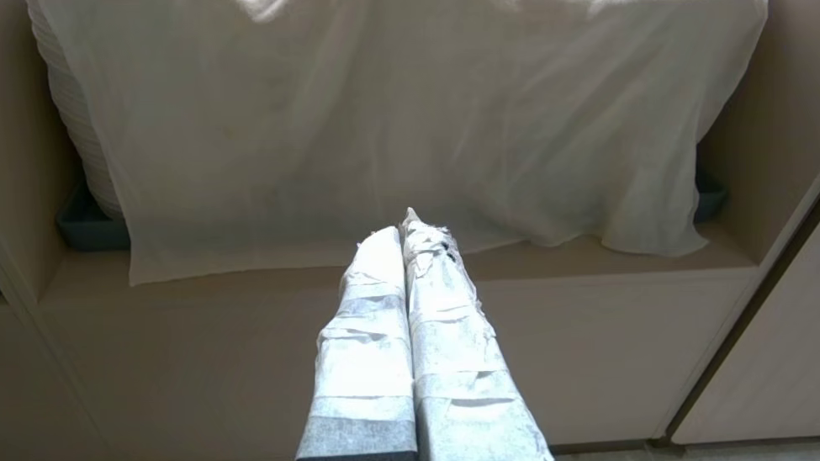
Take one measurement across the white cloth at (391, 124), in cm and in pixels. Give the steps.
Physical size ≈ 66.5 cm
Opposite edges: (93, 124), (709, 124)
Apparent size = 709 − 93 = 616 px
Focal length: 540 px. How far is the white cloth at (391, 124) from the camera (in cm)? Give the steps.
Depth = focal length × physical size / apparent size = 540 × 66.5 / 616 = 58.3 cm
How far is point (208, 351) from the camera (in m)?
0.656
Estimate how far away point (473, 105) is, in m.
0.571
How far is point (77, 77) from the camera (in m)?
0.525
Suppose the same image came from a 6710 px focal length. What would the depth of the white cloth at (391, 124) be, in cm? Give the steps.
Depth = focal length × physical size / apparent size = 6710 × 66.5 / 616 = 724.4 cm
